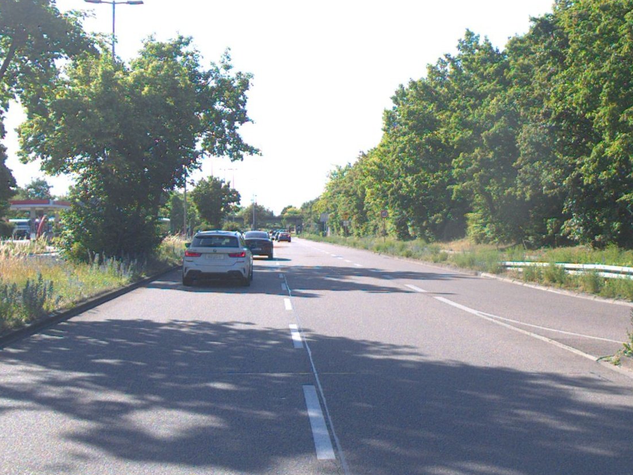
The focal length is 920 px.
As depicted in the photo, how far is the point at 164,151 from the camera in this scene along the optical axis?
34217mm

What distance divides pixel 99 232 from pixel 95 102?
4.23m

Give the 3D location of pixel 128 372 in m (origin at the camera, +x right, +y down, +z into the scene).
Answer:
(-2.01, 1.37, 10.00)

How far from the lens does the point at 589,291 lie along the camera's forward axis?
24202 millimetres

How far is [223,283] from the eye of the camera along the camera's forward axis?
26048mm

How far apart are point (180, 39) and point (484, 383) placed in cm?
3741

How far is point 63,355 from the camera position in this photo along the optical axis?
11309mm

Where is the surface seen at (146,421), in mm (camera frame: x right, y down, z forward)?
(-1340, 1383, 7409)

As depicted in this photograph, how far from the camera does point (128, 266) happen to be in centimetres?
2850

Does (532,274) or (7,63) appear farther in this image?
(532,274)

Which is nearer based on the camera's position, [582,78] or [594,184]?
[582,78]

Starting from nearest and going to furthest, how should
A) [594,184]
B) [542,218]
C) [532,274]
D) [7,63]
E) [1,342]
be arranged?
[1,342]
[7,63]
[532,274]
[594,184]
[542,218]

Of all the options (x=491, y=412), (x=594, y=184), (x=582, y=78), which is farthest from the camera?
(x=594, y=184)

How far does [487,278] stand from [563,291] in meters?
5.75

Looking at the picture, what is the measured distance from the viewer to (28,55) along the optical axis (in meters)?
20.1

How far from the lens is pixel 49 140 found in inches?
1308

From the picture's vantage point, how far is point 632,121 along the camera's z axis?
28351 millimetres

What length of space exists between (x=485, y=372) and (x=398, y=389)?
1.53m

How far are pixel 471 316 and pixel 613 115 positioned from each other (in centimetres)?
1480

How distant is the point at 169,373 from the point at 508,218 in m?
41.1

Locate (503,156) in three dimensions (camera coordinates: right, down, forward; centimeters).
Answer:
(943, -392, 4624)

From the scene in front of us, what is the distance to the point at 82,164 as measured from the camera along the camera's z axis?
113 feet

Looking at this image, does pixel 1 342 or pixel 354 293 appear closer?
pixel 1 342
